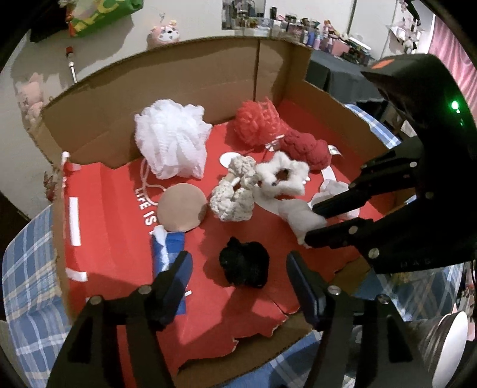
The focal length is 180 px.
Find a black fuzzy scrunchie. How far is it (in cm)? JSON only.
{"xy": [245, 264], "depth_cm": 13.0}
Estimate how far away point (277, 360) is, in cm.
11.4
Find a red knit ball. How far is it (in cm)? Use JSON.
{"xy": [256, 121], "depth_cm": 20.0}
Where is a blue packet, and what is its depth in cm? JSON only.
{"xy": [167, 247], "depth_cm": 14.7}
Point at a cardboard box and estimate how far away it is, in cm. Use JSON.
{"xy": [190, 86], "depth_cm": 18.5}
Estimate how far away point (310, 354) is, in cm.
11.9
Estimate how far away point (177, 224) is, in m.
0.167
